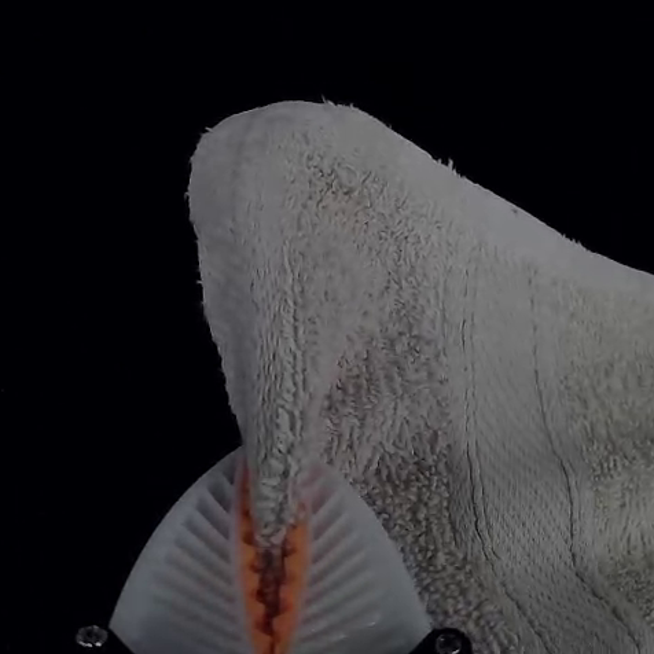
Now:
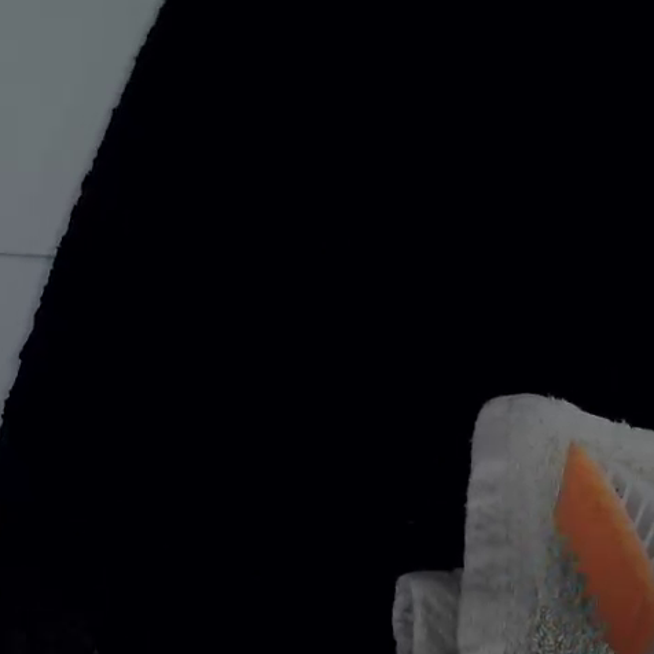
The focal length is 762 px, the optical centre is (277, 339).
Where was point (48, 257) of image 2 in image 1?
out of view
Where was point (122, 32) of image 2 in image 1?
out of view
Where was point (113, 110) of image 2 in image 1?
out of view
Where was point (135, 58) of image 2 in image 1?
out of view
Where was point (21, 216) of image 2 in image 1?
out of view
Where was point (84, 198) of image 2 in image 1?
out of view
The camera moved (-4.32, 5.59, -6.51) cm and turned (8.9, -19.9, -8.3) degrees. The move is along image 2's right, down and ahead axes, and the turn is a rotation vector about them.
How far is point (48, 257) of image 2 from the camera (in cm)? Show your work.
Same point in image 1: out of view, so can't triangulate
Estimated depth ≈ 28.5 cm
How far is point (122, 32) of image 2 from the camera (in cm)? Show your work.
Same point in image 1: out of view, so can't triangulate
Estimated depth ≈ 35.7 cm
